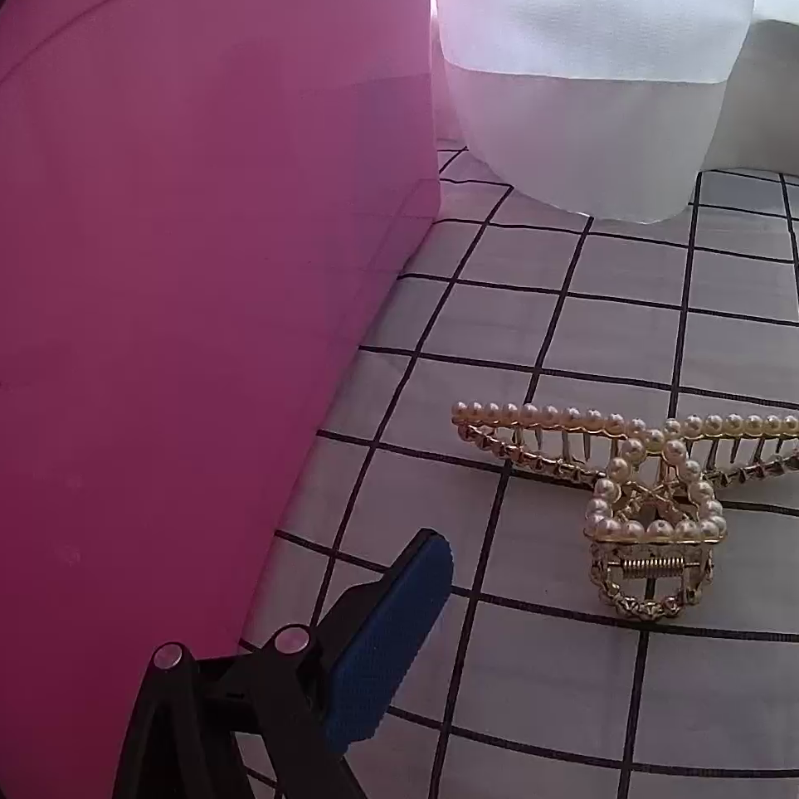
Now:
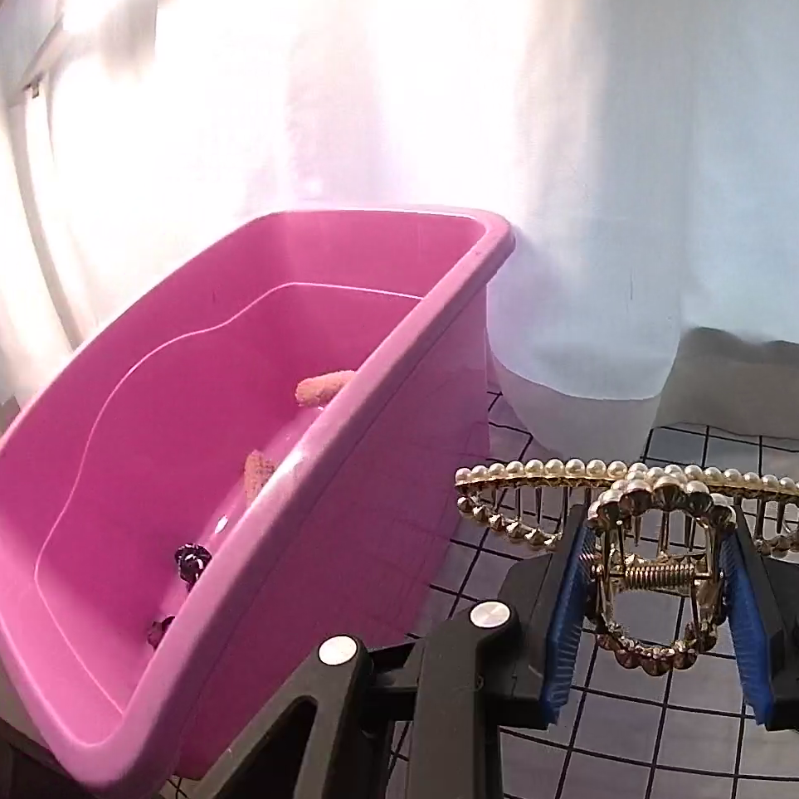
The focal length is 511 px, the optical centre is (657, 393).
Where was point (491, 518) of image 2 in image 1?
moved
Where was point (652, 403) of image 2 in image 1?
[713, 101]
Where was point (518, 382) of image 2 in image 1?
[487, 86]
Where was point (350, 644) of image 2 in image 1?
on the gripper
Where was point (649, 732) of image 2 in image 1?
[788, 698]
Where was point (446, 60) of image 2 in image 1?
out of view
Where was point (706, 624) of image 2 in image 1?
on the gripper
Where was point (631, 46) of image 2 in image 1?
out of view
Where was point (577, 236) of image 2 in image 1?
out of view
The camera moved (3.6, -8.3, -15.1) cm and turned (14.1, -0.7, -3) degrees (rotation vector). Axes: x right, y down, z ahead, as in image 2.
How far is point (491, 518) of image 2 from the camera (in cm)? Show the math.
In image 1: it moved, so can't triangulate
Depth by eye ≈ 12.9 cm
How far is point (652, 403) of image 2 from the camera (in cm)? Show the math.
In image 1: (713, 101)
Lens distortion: too large to triangulate
Depth by eye ≈ 37.2 cm
